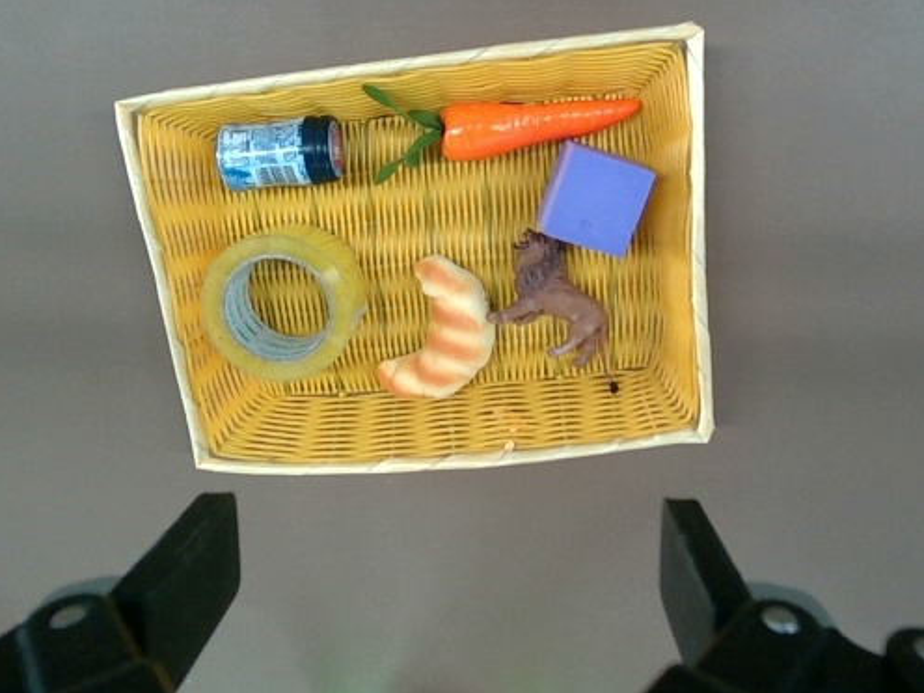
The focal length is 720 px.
(1) Does a 0.06 m opening suffice to grasp the tape located at (269, 353) across its width? (Y/N)
Solution: N
(2) Could you tell me whether the brown basket would fit into a gap 1 m wide? (Y/N)
Solution: Y
(3) Checking: how far is the brown basket located at (529, 408) from the croissant located at (459, 341), in m?
Solution: Estimated: 0.079 m.
